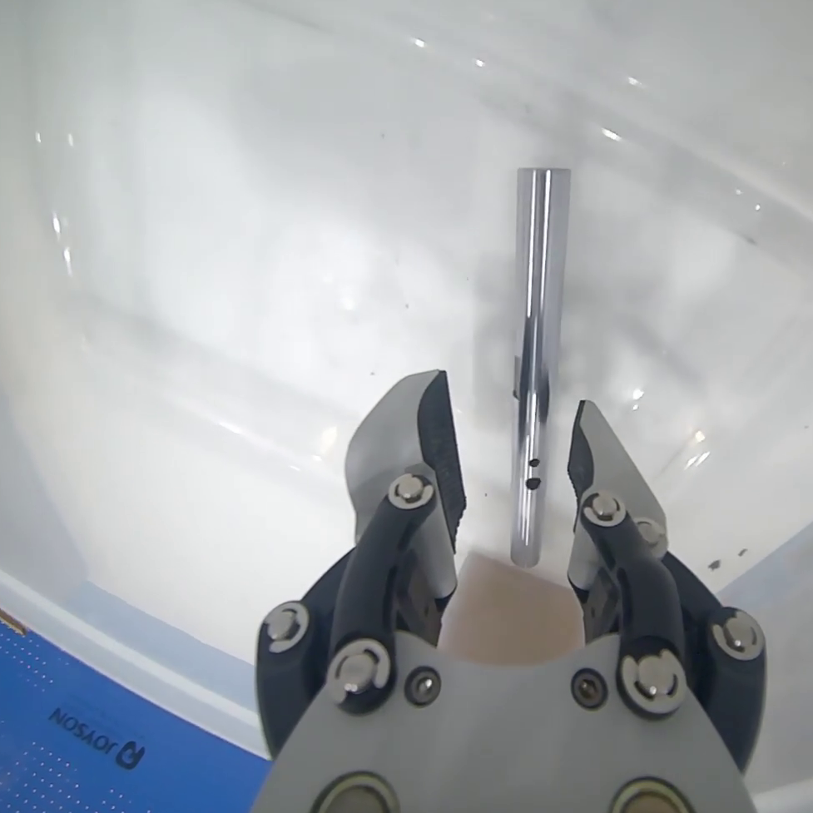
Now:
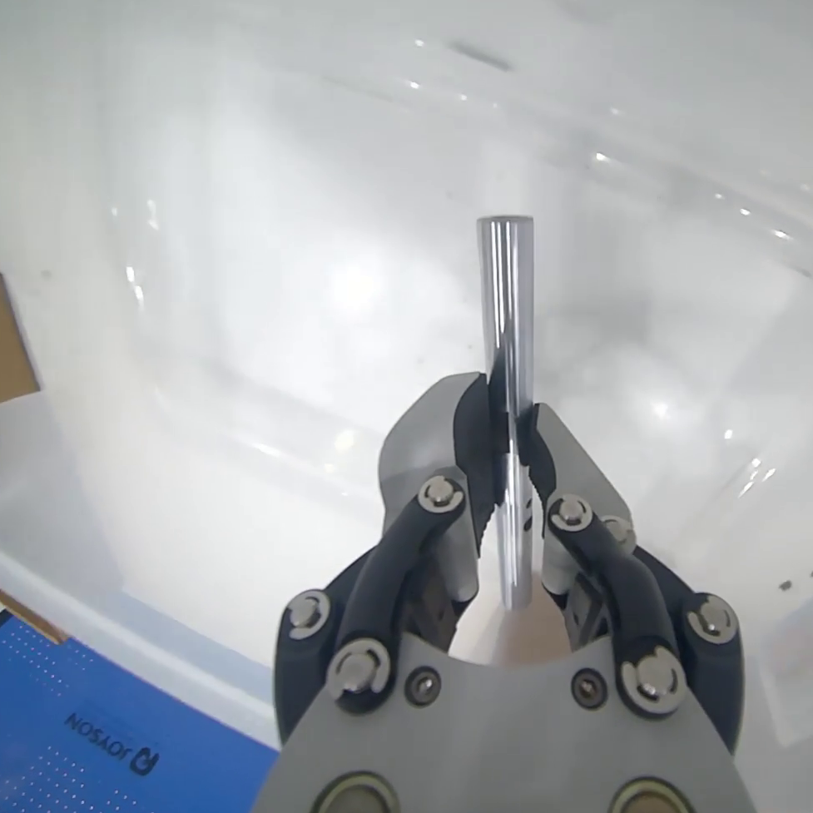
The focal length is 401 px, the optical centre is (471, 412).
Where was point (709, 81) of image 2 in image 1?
[621, 29]
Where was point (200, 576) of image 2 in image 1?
[162, 565]
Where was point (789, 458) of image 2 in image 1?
[732, 434]
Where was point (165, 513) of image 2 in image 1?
[121, 500]
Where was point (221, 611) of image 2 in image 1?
[186, 600]
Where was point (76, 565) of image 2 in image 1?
[43, 556]
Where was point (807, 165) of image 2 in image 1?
[730, 118]
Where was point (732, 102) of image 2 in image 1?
[647, 52]
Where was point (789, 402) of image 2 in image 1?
[727, 375]
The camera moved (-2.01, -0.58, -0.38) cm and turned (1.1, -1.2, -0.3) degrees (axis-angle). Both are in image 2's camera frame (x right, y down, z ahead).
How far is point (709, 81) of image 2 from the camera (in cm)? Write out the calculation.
Same point in image 1: (621, 29)
Lens distortion: too large to triangulate
Depth ~ 8.8 cm
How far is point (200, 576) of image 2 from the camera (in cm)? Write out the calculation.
Same point in image 1: (162, 565)
Lens distortion: too large to triangulate
Depth ~ 29.1 cm
